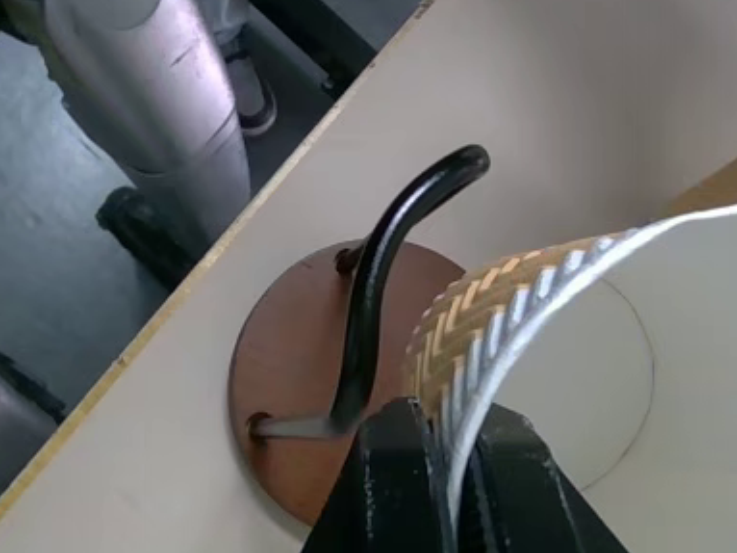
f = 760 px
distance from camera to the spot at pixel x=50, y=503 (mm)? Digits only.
232
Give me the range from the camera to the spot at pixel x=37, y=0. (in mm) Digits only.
368
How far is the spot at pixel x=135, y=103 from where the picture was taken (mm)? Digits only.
456
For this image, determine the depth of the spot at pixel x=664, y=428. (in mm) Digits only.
142
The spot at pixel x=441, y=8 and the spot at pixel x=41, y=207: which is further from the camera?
spot at pixel x=41, y=207
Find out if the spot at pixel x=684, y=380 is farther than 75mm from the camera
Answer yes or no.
yes
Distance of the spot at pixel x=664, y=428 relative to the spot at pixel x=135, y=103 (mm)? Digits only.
391
